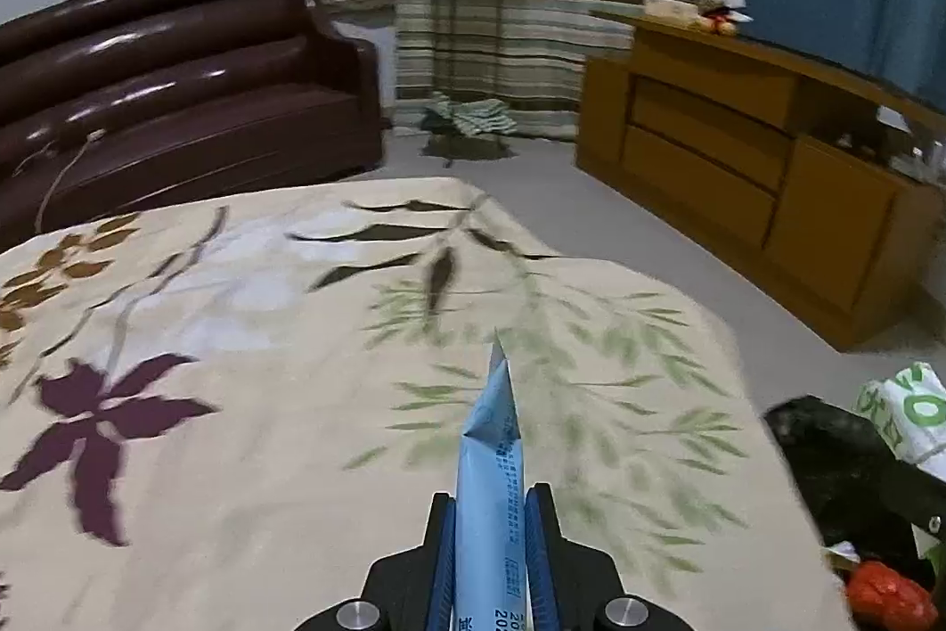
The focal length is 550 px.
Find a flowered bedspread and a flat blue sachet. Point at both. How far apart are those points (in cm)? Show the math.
Flowered bedspread: pixel (216, 400), depth ≈ 23.9 cm
Flat blue sachet: pixel (489, 489), depth ≈ 11.6 cm
Gap in the image plane ≈ 13.2 cm
Depth gap = 23.9 - 11.6 = 12.3 cm
Total distance = sqrt(gap in the image plane^2 + depth gap^2) = sqrt(13.2^2 + 12.3^2) = 18.0 cm
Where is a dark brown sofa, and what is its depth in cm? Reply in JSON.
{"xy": [144, 106], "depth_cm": 163.1}
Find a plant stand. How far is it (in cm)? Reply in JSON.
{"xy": [469, 8], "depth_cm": 194.7}
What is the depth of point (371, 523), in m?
0.197
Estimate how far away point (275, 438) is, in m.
0.226
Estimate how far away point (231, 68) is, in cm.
181.7
